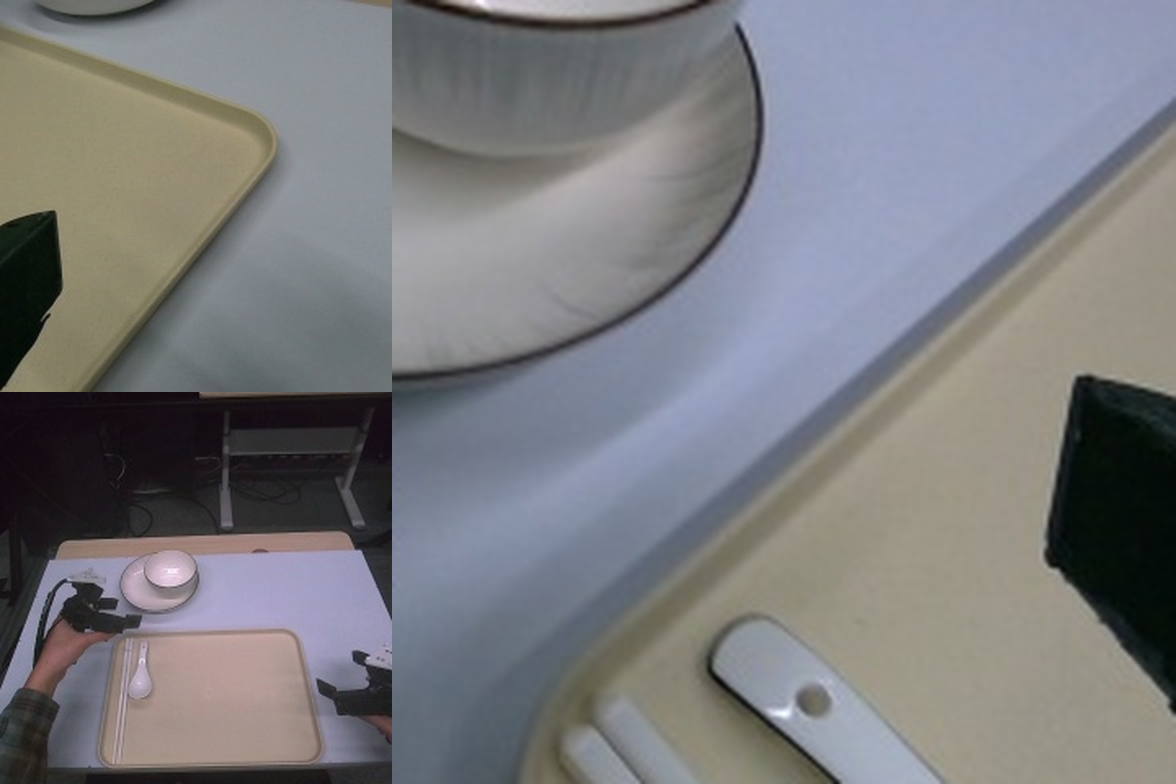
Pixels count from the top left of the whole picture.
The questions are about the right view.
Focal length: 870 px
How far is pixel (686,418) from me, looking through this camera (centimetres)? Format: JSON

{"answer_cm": 20.6}

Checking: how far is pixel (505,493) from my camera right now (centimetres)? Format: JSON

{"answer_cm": 18.2}

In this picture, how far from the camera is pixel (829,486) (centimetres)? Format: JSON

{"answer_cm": 20.6}

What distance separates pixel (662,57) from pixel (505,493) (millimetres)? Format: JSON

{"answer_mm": 95}

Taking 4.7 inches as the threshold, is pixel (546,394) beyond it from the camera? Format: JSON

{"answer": true}

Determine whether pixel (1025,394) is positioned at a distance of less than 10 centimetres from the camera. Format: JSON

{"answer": false}

